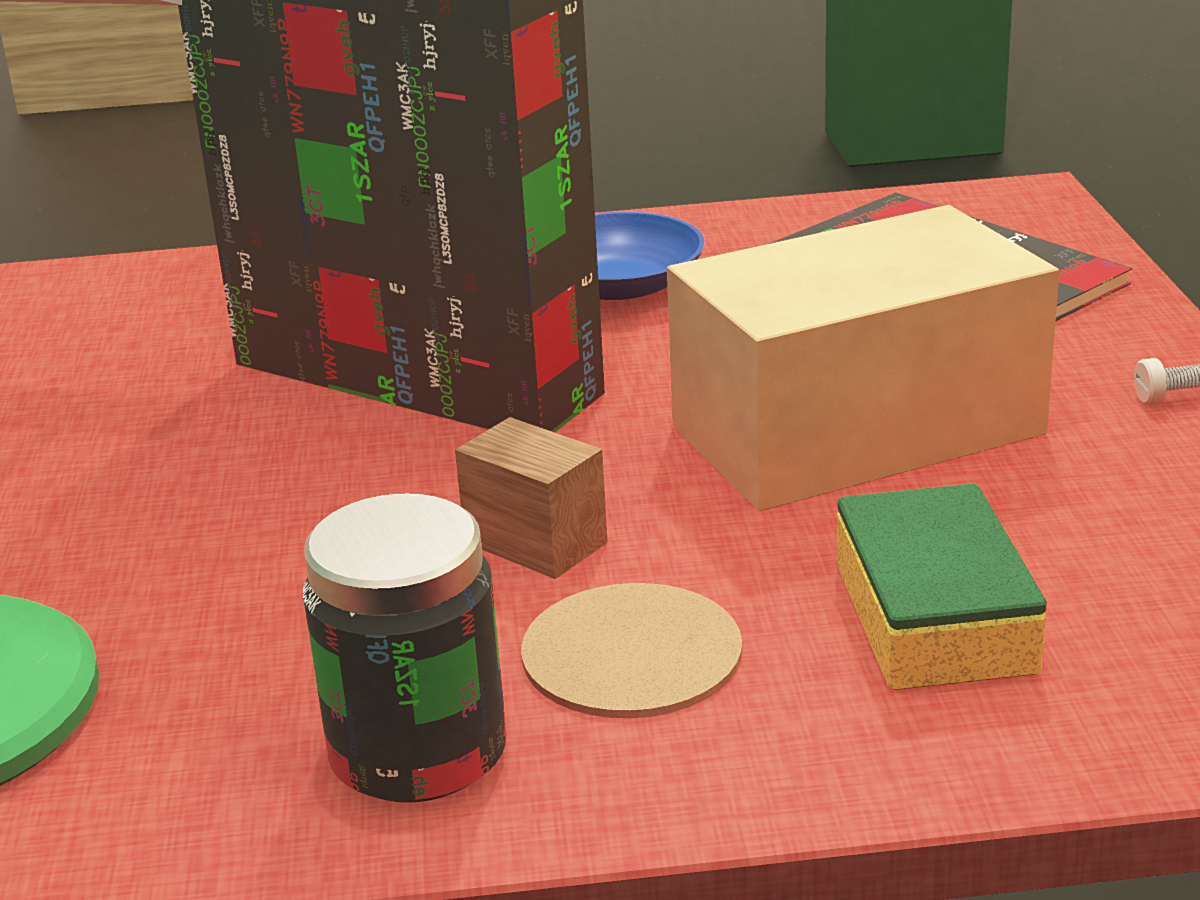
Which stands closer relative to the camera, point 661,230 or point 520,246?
point 520,246

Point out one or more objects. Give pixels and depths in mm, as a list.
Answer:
- box (860, 353): 849 mm
- sponge (939, 587): 739 mm

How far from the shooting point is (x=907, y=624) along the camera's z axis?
2.373ft

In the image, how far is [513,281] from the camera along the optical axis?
898 mm

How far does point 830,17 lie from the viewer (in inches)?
129.47

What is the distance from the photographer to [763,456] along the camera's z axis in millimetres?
853

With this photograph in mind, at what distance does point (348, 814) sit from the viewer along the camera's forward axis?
690mm

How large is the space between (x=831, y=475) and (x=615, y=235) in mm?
315

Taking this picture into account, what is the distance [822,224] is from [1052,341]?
27.8 cm

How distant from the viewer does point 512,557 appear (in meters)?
0.838

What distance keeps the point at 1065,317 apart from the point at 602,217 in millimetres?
286

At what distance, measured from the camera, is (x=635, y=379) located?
3.261 feet

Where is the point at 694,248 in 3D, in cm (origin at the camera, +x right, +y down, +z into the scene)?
(5.6, -12.0, 109.9)

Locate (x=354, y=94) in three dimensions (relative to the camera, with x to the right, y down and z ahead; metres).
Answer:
(-0.119, -0.173, 0.900)

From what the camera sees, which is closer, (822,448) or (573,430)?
(822,448)

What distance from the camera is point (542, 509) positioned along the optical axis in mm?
810

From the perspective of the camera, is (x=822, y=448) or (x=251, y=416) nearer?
(x=822, y=448)

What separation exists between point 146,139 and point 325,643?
3110 mm
